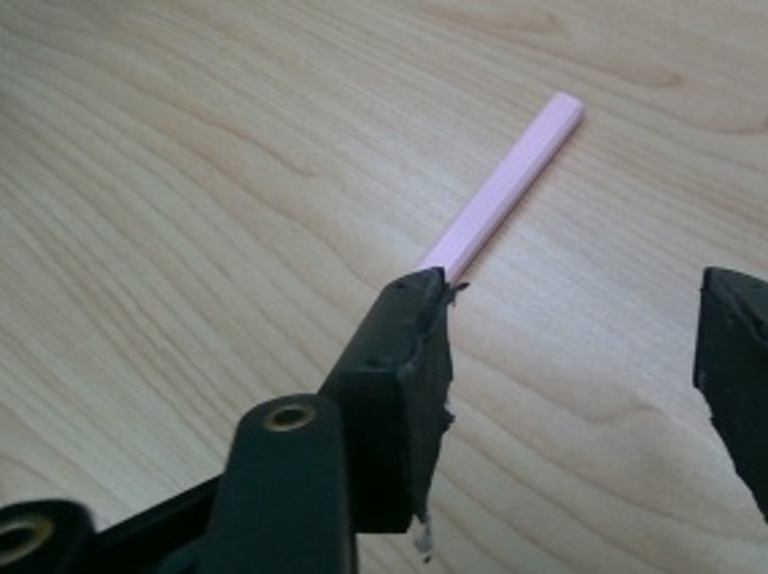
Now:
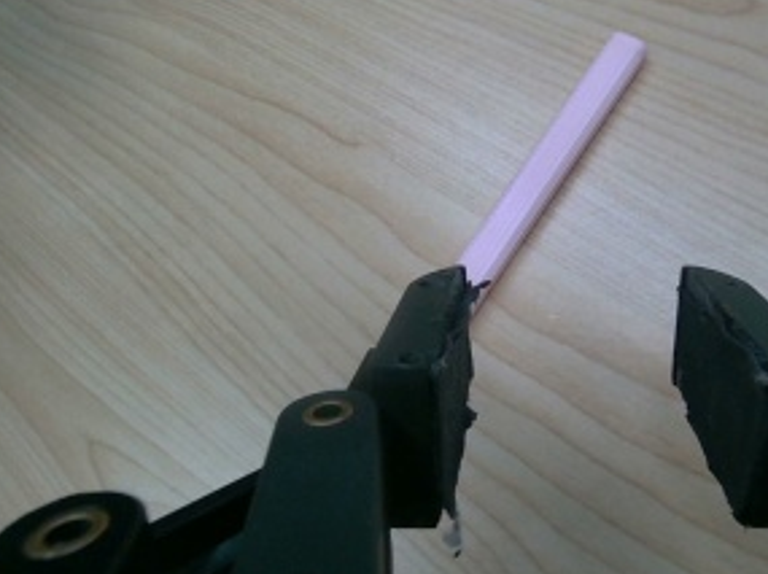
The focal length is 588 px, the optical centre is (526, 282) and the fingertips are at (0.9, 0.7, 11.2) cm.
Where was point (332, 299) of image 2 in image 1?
[273, 318]
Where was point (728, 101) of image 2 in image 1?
[654, 159]
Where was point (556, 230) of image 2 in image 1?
[494, 263]
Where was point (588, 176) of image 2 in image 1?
[526, 216]
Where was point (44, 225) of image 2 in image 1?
out of view
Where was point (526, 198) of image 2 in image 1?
[468, 232]
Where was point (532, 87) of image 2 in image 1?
[480, 134]
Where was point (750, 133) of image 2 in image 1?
[672, 188]
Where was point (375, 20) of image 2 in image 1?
[338, 63]
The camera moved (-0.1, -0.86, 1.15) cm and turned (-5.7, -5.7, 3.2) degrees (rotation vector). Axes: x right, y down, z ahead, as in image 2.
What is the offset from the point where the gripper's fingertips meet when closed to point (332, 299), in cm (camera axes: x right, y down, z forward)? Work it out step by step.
Same point in image 1: (273, 318)
Lens distortion: small
Without the rotation = (273, 318) rotated by (5.7, 5.7, -3.2) degrees = (341, 271)
Disparity in y = 271 - 299 = -28 px
Pixels from centre = 271 - 282 = -11 px
Depth = (focal length * move down - pixels from centre * move ahead) / disparity = (588 * (-0.86) - (-11) * 1.15) / (-28) = (-505.68 - (-12.65)) / (-28) = -493.03 / (-28) = 17.6 cm
Right of the camera = (x - centre x) * depth / focal length = (332 - 526) * 17.6 / 588 = -5.8 cm
Down from the camera = (y - centre y) * depth / focal length = (299 - 282) * 17.6 / 588 = 0.5 cm
From the fingertips = (right, down, depth) - fingertips = (-5.8, 0.5, 17.6) - (0.9, 0.7, 11.2) = (-6.7, -0.2, 6.4) cm
Would closing now pinch that exact spot? no
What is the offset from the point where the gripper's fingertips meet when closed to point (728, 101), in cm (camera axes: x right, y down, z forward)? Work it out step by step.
Same point in image 1: (654, 159)
Lens distortion: small
Without the rotation = (654, 159) rotated by (5.7, 5.7, -3.2) degrees = (712, 83)
Disparity in y = 83 - 101 = -18 px
Pixels from centre = 83 - 282 = -199 px
Depth = (focal length * move down - pixels from centre * move ahead) / disparity = (588 * (-0.86) - (-199) * 1.15) / (-18) = (-505.68 - (-228.85)) / (-18) = -276.83 / (-18) = 15.4 cm
Right of the camera = (x - centre x) * depth / focal length = (728 - 526) * 15.4 / 588 = 5.3 cm
Down from the camera = (y - centre y) * depth / focal length = (101 - 282) * 15.4 / 588 = -4.7 cm
From the fingertips = (right, down, depth) - fingertips = (5.3, -4.7, 15.4) - (0.9, 0.7, 11.2) = (4.4, -5.4, 4.2) cm
Would closing now pinch that exact spot? no
